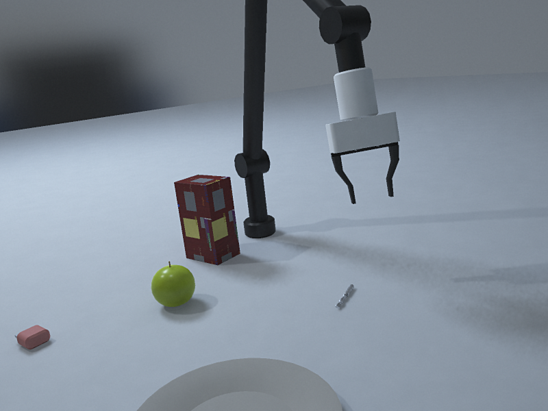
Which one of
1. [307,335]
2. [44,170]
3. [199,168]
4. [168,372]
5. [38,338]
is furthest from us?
[44,170]

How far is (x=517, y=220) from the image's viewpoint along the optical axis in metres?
1.06

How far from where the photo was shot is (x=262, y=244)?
1.08m

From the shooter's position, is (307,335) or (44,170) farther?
(44,170)

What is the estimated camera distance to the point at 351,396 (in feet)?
1.88

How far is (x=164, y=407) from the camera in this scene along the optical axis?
1.870 feet

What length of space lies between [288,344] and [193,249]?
0.39 m

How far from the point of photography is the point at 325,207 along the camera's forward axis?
1.29m

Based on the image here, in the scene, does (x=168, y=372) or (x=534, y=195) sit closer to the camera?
(x=168, y=372)

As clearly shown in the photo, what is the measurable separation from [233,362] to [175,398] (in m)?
0.08

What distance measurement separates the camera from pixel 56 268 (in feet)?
3.50

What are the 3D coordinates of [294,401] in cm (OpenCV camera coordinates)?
(2.3, 21.6, 56.5)

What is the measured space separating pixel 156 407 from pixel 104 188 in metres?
1.33

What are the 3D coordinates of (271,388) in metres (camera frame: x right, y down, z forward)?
(-0.003, 0.212, 0.591)

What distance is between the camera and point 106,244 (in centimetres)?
119.0

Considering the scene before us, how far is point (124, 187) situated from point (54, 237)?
0.51 metres

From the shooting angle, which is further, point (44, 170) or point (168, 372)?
point (44, 170)

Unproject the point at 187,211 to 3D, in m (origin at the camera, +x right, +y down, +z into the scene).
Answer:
(-0.169, 0.011, 1.001)

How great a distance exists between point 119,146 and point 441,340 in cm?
244.4

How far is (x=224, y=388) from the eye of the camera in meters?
0.60

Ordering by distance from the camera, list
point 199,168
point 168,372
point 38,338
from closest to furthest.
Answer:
1. point 168,372
2. point 38,338
3. point 199,168

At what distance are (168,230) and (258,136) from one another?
0.35m

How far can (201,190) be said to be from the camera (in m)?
0.96
